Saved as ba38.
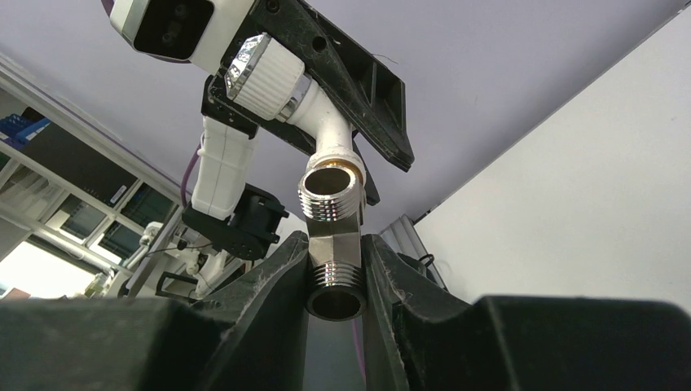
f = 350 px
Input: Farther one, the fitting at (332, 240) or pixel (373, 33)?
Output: pixel (373, 33)
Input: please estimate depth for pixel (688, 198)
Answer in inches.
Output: 18.6 inches
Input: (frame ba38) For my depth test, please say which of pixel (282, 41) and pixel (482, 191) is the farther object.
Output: pixel (482, 191)
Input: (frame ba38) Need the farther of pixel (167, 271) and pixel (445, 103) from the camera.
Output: pixel (167, 271)
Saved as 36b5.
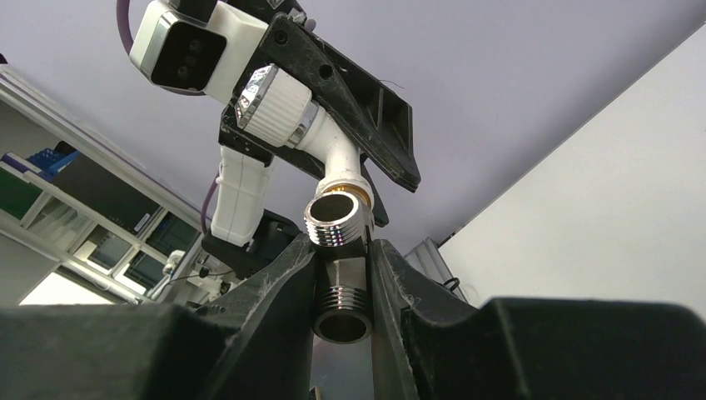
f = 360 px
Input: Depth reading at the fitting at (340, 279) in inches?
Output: 4.6 inches
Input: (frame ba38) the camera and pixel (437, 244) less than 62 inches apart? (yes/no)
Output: yes
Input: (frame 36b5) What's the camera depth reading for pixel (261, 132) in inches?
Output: 7.5 inches
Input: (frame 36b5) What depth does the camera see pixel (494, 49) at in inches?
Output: 26.6 inches
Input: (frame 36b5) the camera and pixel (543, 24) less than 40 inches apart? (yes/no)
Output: yes
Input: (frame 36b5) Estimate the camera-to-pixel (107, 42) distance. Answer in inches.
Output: 23.3 inches
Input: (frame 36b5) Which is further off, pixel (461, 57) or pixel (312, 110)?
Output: pixel (461, 57)
